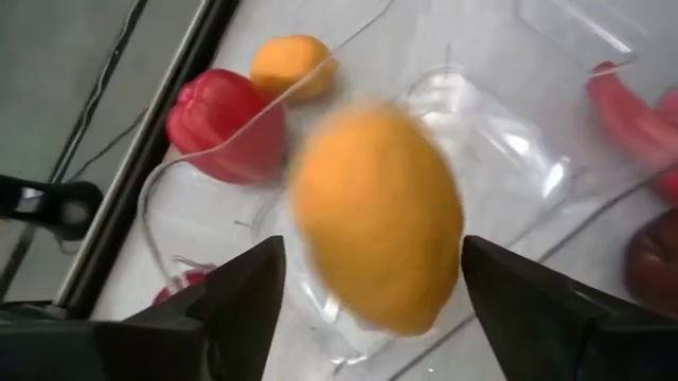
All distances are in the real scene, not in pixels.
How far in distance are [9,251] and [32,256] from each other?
13.8 centimetres

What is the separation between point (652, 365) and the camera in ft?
0.155

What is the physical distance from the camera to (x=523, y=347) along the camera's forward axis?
0.075 metres

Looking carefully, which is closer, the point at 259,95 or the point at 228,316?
the point at 228,316

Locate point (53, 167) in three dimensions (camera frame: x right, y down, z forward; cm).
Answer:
(-130.0, -11.8, 152.4)

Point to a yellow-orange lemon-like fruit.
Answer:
(377, 216)

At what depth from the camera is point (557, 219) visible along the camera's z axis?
24.7 cm

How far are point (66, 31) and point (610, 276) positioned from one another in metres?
2.329

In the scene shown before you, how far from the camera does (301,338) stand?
270 millimetres

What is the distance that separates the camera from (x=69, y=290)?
1.031 feet

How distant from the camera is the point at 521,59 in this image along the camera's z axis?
28.2cm

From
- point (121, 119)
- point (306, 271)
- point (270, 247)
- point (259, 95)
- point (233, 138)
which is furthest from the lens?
point (121, 119)

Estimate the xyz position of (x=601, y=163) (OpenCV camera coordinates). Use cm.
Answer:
(19.1, -2.2, 25.0)

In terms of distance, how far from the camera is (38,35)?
5.729 ft

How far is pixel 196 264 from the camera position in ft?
1.001

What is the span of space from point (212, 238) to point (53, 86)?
1931mm

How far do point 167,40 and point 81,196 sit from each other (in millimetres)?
775

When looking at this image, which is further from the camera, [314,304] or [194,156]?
[314,304]
